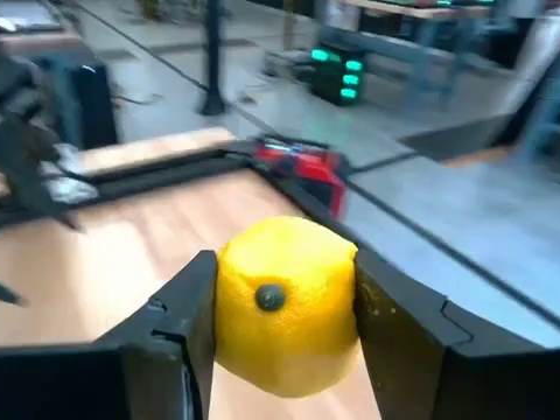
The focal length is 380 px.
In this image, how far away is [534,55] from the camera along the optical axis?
13.896 feet

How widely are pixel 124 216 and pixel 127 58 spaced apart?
4.574 meters

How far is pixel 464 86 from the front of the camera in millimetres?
4216

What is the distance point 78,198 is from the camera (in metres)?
0.559

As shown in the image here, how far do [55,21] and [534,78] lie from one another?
10.597 ft

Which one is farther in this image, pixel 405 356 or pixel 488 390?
pixel 405 356

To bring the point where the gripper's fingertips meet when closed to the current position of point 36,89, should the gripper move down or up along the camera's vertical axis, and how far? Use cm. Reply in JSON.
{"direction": "up", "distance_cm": 10.1}

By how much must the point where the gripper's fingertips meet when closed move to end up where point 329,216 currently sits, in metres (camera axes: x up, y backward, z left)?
(0.009, -0.469, -0.072)

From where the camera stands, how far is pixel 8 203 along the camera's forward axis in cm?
54.1

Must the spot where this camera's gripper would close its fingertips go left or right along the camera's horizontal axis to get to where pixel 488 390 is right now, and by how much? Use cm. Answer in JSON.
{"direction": "right", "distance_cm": 2.8}

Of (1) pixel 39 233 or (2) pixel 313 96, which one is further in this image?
(2) pixel 313 96

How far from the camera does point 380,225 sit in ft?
6.770

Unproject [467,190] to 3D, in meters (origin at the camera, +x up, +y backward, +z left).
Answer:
(0.119, -2.455, -1.150)

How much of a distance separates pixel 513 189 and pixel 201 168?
96.21 inches

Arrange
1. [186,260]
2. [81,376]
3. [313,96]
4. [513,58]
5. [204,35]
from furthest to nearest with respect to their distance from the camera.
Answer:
[513,58], [313,96], [204,35], [186,260], [81,376]

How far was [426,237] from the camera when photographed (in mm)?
2018

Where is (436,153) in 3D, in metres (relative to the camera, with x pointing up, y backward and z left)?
(0.411, -2.865, -1.130)

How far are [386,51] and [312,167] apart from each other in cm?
212.8

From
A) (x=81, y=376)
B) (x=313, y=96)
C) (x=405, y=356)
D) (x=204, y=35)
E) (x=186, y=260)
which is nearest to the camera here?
(x=81, y=376)

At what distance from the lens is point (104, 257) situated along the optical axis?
1.577 ft

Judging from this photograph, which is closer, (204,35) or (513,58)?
(204,35)

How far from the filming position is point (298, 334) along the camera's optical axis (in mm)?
91

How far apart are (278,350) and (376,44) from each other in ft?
12.125

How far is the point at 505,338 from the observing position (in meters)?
0.064

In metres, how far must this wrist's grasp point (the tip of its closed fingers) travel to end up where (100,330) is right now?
0.359

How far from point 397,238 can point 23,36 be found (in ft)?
7.331

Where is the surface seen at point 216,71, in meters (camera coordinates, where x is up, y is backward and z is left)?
(1.123, -3.040, 0.521)
